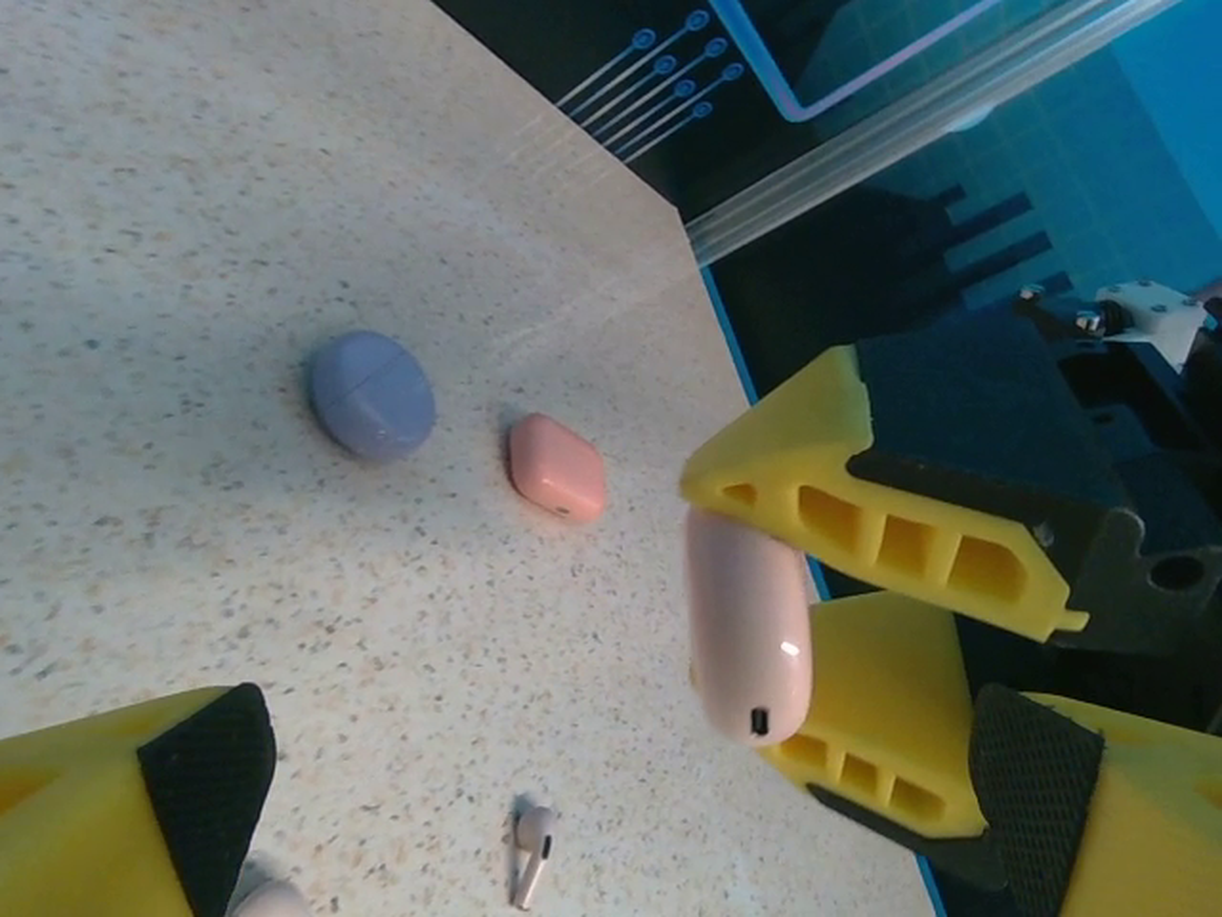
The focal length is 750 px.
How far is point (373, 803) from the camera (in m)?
0.22
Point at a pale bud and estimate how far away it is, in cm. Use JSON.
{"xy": [531, 851], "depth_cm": 25.7}
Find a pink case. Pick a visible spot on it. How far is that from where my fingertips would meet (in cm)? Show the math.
Where the fingertips would meet: at (620, 730), depth: about 9.3 cm
Pink case: at (745, 621), depth: about 12.4 cm
Ahead = object depth - fingertip depth = 12.4 - 9.3 = 3.1 cm
Right of the fingertips: about 2.1 cm
Down from the fingertips: about -0.7 cm
Straight-line distance = sqrt(ahead^2 + right^2 + down^2) = sqrt(3.1^2 + 2.1^2 + (-0.7)^2) = 3.8 cm
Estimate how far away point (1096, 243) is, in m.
0.66
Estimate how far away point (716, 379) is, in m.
0.68
